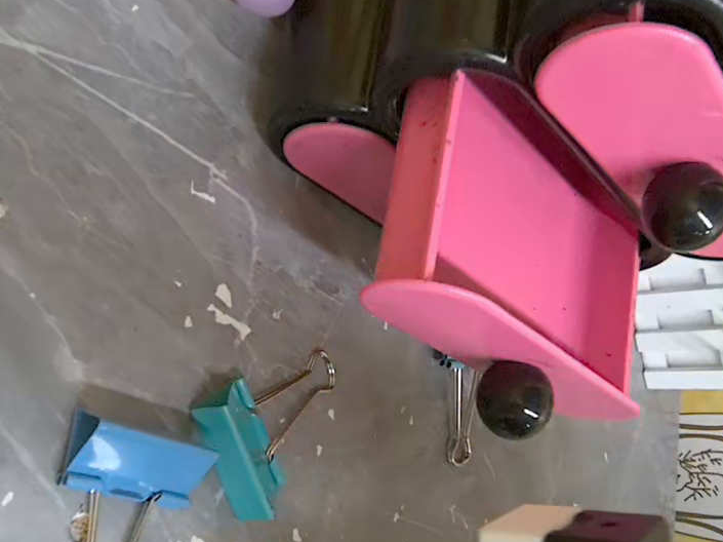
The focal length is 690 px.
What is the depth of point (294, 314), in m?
0.32
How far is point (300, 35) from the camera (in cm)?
28.0
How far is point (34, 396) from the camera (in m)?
0.23
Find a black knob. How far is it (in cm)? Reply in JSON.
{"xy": [513, 390], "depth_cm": 26.9}
